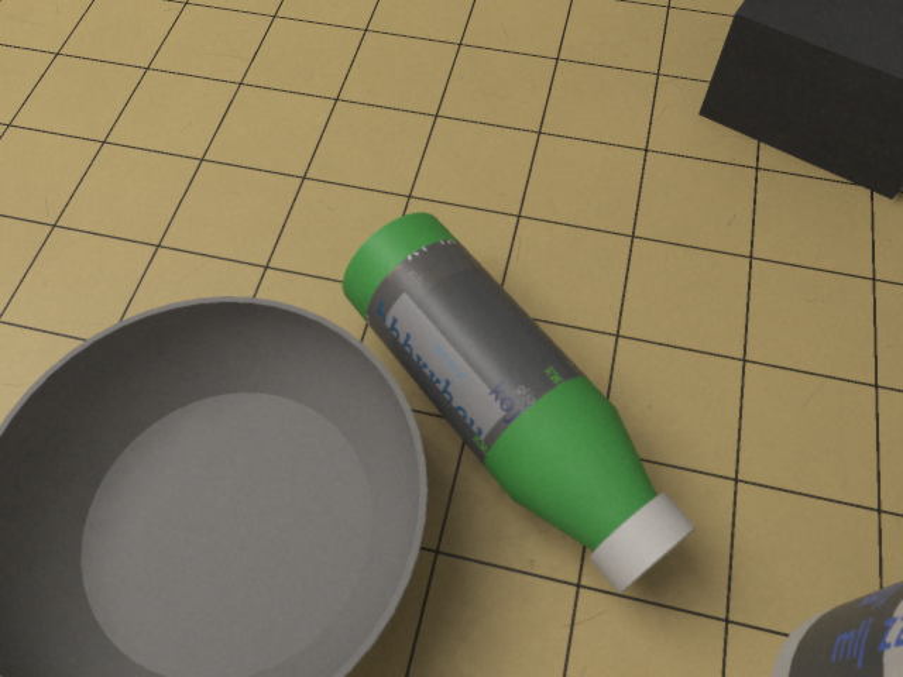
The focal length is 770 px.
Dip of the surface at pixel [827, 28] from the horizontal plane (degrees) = 0
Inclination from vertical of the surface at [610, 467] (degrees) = 70
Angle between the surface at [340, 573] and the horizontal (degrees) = 0
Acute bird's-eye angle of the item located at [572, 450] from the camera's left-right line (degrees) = 53
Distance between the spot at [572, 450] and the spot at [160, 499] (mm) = 134
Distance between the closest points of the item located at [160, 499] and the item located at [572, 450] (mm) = 12
